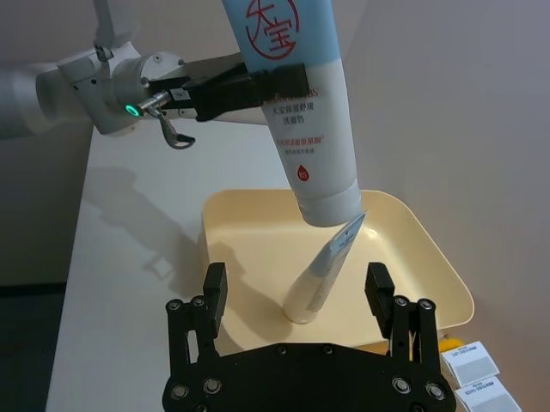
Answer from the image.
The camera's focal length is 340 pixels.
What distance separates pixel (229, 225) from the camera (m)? That's 0.524 metres.
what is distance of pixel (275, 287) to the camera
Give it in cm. Looks like 47.7 centimetres.
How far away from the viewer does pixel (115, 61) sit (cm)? Close to 30.6 centimetres.
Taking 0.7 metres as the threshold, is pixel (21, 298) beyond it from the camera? Yep
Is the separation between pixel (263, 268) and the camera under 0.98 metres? Yep
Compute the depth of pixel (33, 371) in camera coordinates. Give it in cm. Its depth is about 86.6 centimetres.
